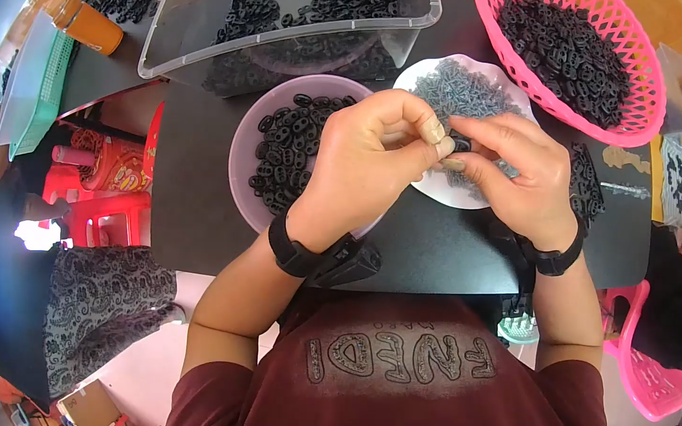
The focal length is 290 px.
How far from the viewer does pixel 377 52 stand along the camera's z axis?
287 millimetres

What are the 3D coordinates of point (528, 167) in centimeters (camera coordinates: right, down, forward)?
(12.7, -3.3, 16.7)

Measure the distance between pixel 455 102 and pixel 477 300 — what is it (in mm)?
313

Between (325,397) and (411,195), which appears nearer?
(325,397)

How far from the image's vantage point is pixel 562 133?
283 mm

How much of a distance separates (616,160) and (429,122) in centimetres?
33.8

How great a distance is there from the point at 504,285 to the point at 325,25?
330mm

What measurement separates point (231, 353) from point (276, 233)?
0.153 meters

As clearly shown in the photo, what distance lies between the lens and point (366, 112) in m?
0.178

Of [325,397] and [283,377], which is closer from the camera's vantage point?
[325,397]

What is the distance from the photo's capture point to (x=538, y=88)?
202mm

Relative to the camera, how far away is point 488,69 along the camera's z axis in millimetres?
285

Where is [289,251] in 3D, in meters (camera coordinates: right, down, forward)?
(-0.040, 0.029, 0.220)

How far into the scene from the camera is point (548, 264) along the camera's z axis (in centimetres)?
21.0

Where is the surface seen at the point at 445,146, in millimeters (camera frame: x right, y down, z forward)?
(76, -50, 201)

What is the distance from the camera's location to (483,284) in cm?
30.4

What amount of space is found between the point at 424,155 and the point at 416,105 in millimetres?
36

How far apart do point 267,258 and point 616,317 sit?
1.000m

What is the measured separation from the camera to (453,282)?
0.310 metres

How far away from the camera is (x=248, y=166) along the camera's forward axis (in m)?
0.318
